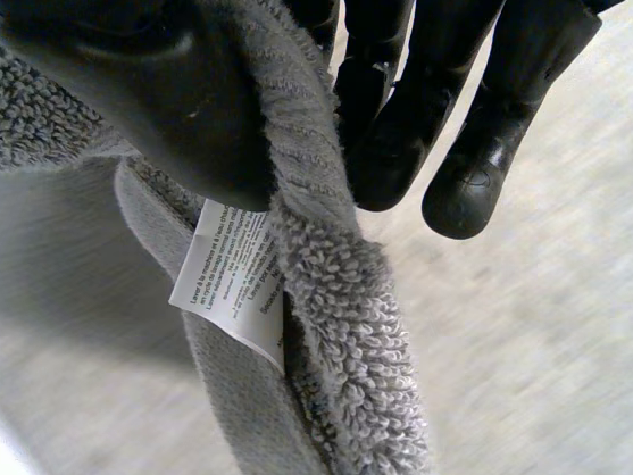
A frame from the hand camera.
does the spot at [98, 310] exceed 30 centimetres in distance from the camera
Yes.

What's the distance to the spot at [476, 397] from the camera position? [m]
It's 0.561 metres away.

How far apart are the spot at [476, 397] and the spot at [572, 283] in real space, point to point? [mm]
190 millimetres

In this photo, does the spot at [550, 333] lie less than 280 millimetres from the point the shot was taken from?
No.

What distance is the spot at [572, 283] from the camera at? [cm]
Looks like 57.1 centimetres.

